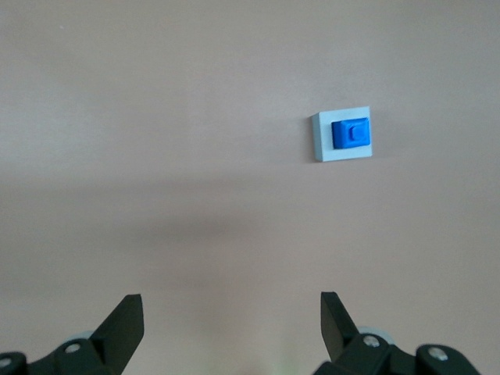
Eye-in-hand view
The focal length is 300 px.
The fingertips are 0.496 m off the table.
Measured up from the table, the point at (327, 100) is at 0.000 m.
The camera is 0.641 m above the table.
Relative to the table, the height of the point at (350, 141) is 0.103 m.
